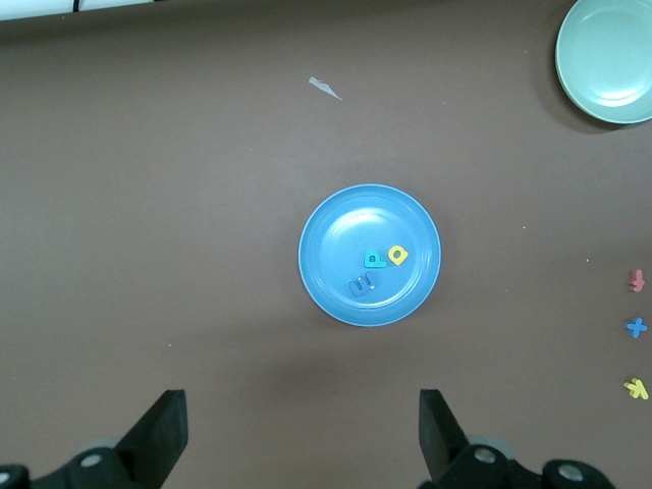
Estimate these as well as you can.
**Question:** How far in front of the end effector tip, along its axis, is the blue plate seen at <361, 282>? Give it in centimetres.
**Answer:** Around 39.6 centimetres

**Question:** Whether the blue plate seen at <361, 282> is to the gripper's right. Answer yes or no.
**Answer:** Yes

